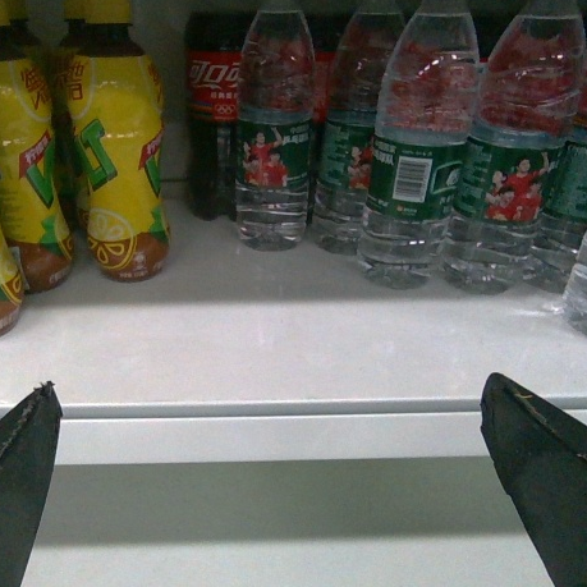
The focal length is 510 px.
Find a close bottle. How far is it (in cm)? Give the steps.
Location: (427, 100)
Edge pixels: (376, 120), (465, 136)
Size in pixels = sqrt((465 - 376)**2 + (136 - 120)**2) = 90 px
Real size ~ 6.1 cm
Depth = focal length * real size / size in pixels = 510 * 6.1 / 90 = 34.6 cm
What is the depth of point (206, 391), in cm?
30.9
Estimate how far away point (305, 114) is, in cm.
41.0
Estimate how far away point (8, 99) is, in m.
0.324
